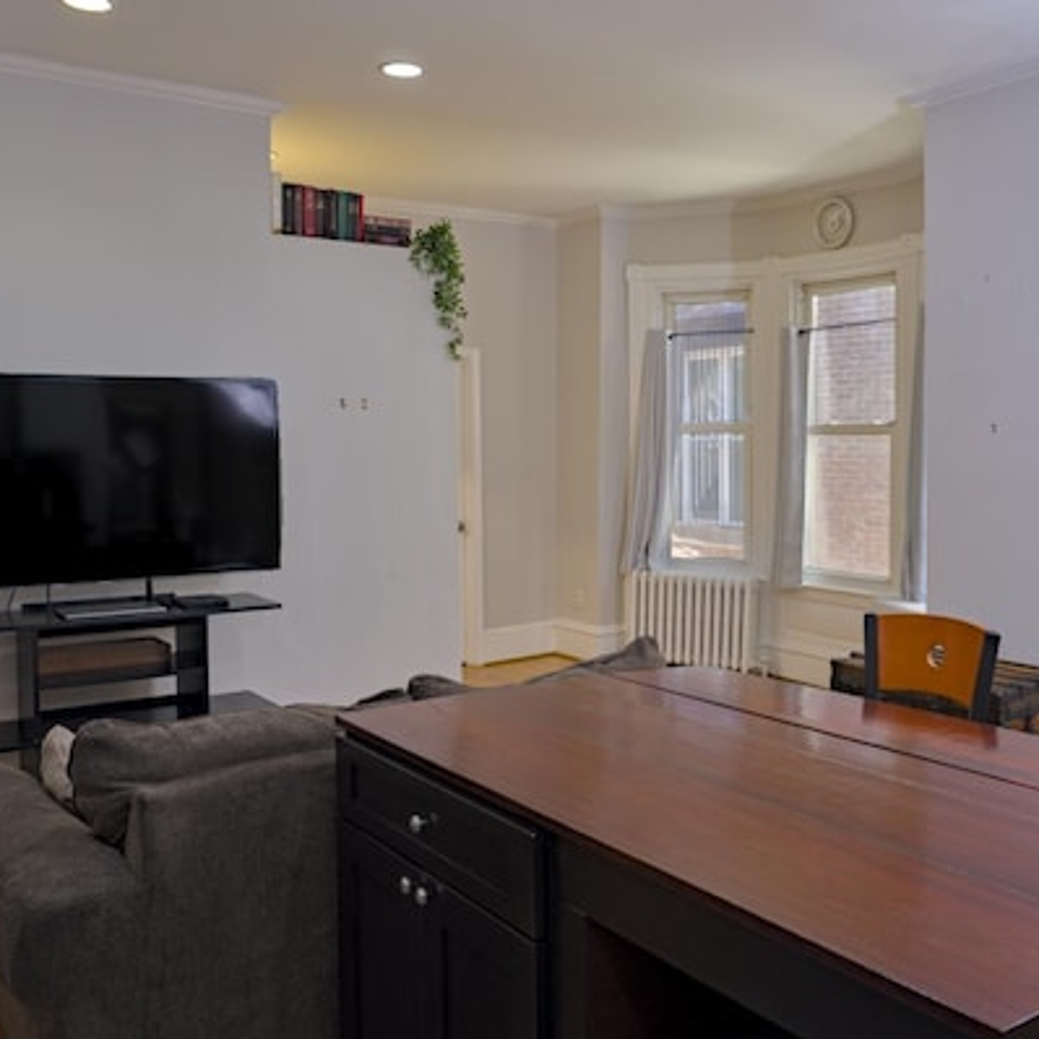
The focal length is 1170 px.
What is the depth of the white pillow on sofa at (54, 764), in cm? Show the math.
Opposite edges: (59, 724), (57, 801)
Physical size: about 16.4 cm
Apparent size = sqrt((59 - 57)^2 + (801 - 724)^2) = 77 px
Distance = focal length * physical size / apparent size = 1170 * 16.4 / 77 = 249.2 cm
